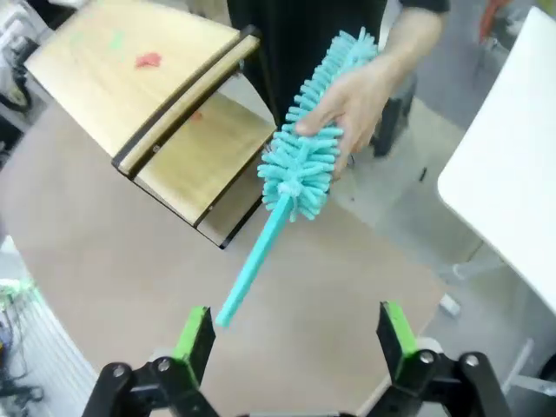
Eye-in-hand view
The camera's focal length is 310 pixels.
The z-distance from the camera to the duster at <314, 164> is 0.314 m.
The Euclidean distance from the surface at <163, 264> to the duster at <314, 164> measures 0.418 m.
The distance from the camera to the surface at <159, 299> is 0.580 m.
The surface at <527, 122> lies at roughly 0.620 m from the camera.
